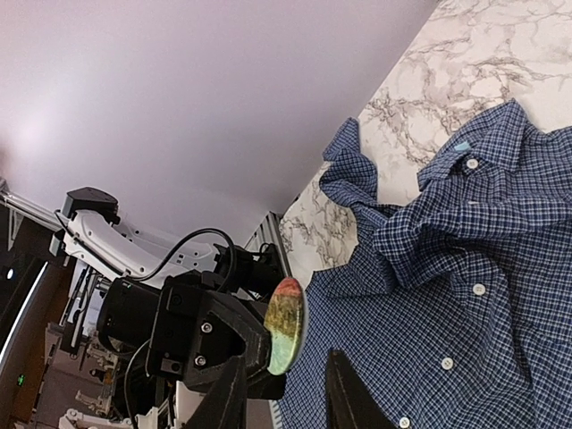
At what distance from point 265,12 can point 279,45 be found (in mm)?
78

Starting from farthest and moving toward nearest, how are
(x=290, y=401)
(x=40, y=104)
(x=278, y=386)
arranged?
1. (x=40, y=104)
2. (x=290, y=401)
3. (x=278, y=386)

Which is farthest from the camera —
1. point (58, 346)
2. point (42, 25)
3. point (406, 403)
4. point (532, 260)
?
point (58, 346)

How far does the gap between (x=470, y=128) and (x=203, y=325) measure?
364 mm

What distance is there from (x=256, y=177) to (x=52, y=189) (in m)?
0.54

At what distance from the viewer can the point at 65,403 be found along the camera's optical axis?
6.960 ft

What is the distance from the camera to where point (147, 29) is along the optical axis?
51.5 centimetres

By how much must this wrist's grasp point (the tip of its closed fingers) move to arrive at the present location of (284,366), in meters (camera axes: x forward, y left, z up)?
(0.017, -0.001, -0.009)

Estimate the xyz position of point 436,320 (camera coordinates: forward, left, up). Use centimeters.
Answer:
(28.7, -17.0, -11.6)

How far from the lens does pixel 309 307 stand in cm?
48.8

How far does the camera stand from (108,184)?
0.68 metres

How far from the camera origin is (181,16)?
1.691ft

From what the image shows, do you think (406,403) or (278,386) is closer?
(278,386)

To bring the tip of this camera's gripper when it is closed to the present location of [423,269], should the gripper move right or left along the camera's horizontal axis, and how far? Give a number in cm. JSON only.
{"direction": "right", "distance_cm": 13.5}

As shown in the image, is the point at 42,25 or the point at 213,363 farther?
the point at 42,25

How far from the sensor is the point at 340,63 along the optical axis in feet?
2.05

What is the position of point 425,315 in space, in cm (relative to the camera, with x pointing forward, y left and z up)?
(30.2, -16.3, -11.3)

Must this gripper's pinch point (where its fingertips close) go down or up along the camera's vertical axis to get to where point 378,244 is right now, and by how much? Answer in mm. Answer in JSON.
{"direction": "up", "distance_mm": 25}

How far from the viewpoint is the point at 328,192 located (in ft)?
1.68

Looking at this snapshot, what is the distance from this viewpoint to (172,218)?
0.76m

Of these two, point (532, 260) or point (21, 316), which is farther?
point (21, 316)

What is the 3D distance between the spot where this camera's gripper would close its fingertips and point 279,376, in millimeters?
124

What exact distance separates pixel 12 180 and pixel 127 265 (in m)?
0.61

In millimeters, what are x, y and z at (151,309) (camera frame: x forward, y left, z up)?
(245, 111, -85)

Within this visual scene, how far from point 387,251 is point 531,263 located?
0.15 m

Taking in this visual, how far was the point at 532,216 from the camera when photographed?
0.19 metres

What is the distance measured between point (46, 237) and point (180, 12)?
0.73 metres
